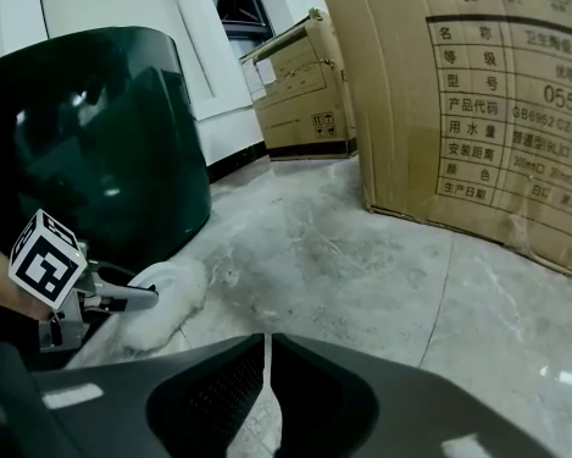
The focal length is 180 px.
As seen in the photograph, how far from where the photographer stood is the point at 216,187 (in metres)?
0.84

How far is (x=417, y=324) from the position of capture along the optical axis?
0.17 m

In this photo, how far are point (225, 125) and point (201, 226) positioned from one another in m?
0.72

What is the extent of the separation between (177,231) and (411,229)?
1.637 feet

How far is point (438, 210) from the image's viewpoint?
0.26m

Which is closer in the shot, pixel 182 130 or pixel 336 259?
pixel 336 259

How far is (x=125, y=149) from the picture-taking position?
0.28 m

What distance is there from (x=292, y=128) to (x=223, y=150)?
1.366ft

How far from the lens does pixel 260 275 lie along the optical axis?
0.949ft

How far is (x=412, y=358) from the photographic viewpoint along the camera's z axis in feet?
0.46

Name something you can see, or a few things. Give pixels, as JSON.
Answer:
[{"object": "dark green bathtub", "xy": [81, 139]}]

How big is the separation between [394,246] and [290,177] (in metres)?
0.46

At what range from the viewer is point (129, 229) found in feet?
1.03

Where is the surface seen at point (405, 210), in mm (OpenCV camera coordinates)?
(210, -35, 302)

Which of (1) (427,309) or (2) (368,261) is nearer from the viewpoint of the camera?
(1) (427,309)

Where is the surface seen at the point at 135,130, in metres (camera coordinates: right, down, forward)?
(-0.292, -0.207, 0.282)

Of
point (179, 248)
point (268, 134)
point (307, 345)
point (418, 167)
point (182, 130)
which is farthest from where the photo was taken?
point (268, 134)

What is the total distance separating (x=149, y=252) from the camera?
35.7cm
